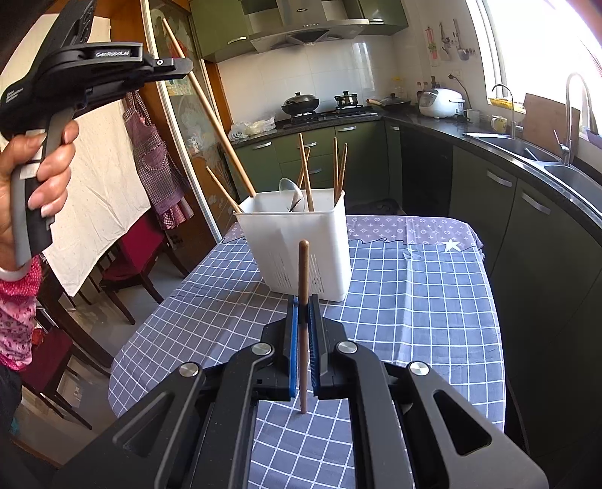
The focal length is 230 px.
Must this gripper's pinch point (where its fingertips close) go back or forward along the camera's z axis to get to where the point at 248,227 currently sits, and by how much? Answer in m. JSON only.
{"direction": "forward", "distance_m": 0.177}

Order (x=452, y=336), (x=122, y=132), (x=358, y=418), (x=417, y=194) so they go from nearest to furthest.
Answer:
1. (x=358, y=418)
2. (x=452, y=336)
3. (x=122, y=132)
4. (x=417, y=194)

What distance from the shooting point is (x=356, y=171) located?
69.88 inches

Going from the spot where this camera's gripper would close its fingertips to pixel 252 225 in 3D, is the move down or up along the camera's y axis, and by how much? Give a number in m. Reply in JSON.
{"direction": "up", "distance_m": 0.066}

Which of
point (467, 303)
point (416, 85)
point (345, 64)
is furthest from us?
point (345, 64)

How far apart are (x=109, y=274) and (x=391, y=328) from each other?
5.439 feet

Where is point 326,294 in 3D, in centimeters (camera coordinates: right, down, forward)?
(4.0, 6.9, 34.0)

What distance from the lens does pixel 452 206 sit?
0.942 metres

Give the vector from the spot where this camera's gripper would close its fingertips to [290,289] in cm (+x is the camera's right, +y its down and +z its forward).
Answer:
(-1.5, 2.8, 23.6)

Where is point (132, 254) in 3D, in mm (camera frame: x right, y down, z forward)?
(-966, 36, 1090)

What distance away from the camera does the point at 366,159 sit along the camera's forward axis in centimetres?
170.5

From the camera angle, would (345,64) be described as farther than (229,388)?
Yes

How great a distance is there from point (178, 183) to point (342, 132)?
3.973 ft

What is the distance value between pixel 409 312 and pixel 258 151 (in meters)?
1.667

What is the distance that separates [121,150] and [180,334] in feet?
3.869

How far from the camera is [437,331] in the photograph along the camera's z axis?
0.256 metres

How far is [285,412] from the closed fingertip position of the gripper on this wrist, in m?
0.183

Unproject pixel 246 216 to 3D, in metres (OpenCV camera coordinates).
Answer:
(-0.068, -0.041, 0.293)

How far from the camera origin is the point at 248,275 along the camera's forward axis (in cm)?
44.4

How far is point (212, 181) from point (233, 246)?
1.110 m

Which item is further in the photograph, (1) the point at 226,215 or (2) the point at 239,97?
(2) the point at 239,97

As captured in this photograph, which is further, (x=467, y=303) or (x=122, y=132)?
(x=122, y=132)

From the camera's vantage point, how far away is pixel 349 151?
167.3cm

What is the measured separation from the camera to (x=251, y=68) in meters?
1.657

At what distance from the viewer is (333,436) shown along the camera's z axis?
0.188 m

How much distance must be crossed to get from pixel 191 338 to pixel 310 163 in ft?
5.360

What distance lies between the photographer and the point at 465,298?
0.918 feet
